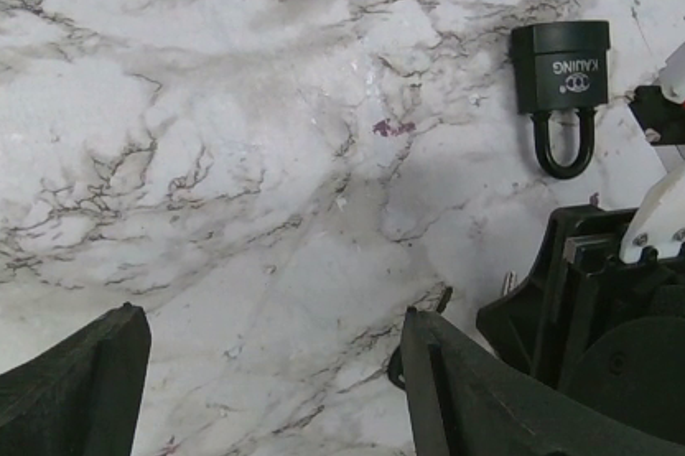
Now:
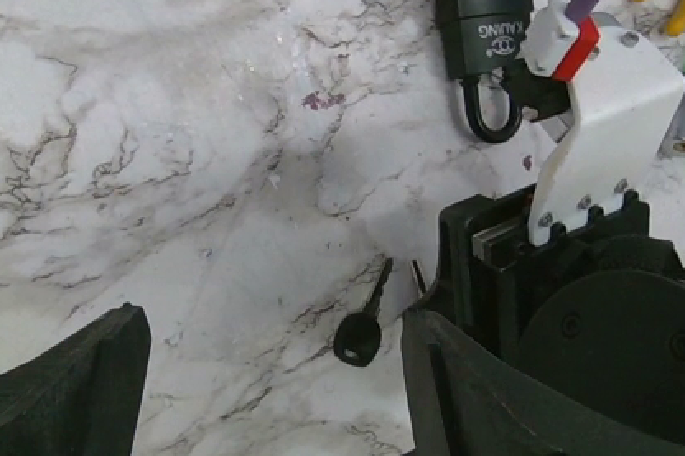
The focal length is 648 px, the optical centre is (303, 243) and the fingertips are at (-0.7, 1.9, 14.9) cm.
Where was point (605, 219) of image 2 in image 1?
out of view
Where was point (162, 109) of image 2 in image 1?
[238, 128]
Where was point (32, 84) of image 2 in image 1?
[118, 99]
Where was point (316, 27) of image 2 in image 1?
[392, 56]
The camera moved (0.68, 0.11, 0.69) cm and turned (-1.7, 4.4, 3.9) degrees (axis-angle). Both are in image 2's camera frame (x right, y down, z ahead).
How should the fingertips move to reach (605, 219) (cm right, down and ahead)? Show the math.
Match in image 1: out of view, so can't triangulate
Estimated depth ≈ 25.1 cm
Right of the camera = (x − centre x) × depth / focal length = (605 − 303) × 25.1 / 648 = 11.7 cm
Down from the camera = (y − centre y) × depth / focal length = (219 − 243) × 25.1 / 648 = -0.9 cm
Offset = (right, down, depth) − fingertips = (11.7, -0.9, 25.1) − (-0.7, 1.9, 14.9) = (12.4, -2.8, 10.2) cm
Between the fingers? no
